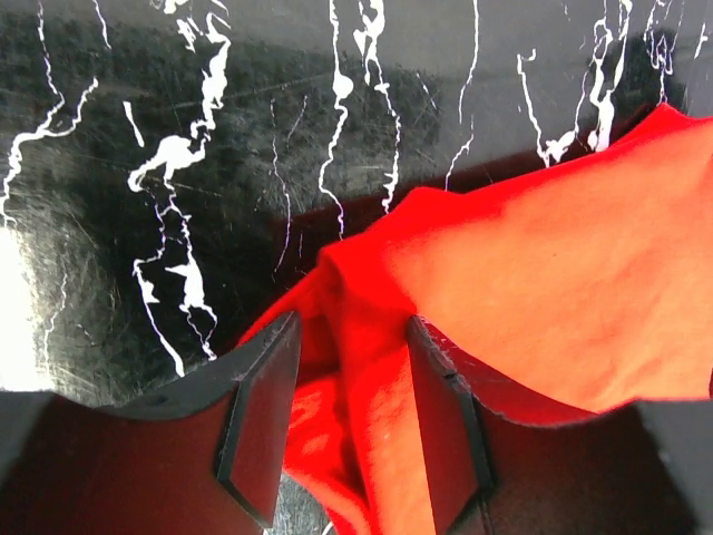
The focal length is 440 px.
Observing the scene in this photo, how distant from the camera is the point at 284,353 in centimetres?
12.5

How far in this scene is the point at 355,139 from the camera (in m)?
0.148

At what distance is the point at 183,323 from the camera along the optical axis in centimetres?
13.6

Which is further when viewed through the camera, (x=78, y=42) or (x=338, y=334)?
(x=338, y=334)

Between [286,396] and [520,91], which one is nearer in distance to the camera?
[286,396]

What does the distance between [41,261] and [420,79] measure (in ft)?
0.429

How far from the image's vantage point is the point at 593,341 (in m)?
0.195

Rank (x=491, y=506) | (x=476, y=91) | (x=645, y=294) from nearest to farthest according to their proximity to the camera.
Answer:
1. (x=491, y=506)
2. (x=476, y=91)
3. (x=645, y=294)

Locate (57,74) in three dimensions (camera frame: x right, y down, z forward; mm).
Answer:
(-74, -48, 105)

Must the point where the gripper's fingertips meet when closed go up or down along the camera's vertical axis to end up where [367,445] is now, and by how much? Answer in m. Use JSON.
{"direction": "down", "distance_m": 0.041}

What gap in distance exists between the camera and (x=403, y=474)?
0.157 metres

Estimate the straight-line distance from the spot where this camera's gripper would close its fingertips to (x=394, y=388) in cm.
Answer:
2.6

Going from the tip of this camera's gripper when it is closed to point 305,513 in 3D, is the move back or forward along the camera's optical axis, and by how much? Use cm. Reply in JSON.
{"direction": "forward", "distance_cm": 3.2}

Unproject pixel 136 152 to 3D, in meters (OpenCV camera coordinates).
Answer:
(-0.060, -0.033, 0.118)

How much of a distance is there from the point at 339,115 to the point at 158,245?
0.229 ft

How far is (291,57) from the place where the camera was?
0.428 feet

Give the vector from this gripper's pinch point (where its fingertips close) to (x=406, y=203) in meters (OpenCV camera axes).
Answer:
(0.020, -0.045, 0.012)

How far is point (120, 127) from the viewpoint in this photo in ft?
0.375

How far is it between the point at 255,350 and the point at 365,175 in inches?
2.98

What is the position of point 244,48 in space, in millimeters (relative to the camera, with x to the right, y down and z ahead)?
(-33, -64, 124)

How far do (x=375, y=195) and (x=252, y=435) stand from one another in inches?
3.75

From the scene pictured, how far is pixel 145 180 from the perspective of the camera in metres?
0.120

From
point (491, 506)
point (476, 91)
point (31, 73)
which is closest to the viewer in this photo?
point (491, 506)

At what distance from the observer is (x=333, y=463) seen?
152 millimetres

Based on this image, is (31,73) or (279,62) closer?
(31,73)

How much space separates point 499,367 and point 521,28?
134mm

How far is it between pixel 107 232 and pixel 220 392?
6.8cm
